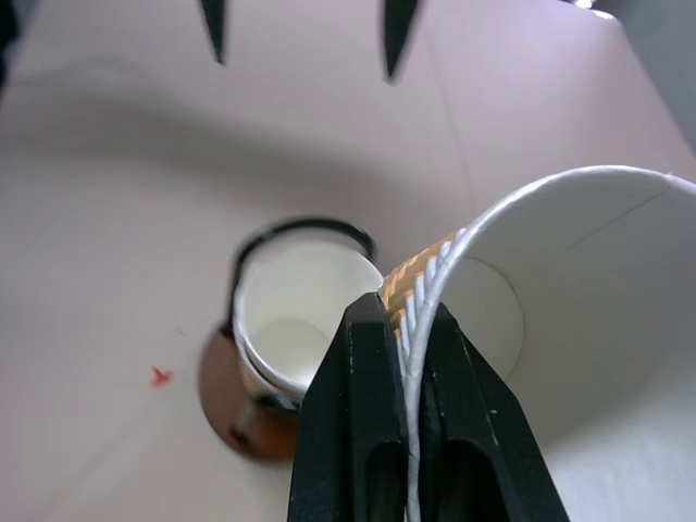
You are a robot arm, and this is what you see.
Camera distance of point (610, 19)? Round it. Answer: 74 cm
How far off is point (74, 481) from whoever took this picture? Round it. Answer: 23 cm
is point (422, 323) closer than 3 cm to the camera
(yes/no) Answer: no
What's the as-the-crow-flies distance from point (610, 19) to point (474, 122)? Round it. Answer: 50 cm
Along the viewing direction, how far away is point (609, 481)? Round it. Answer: 11 cm
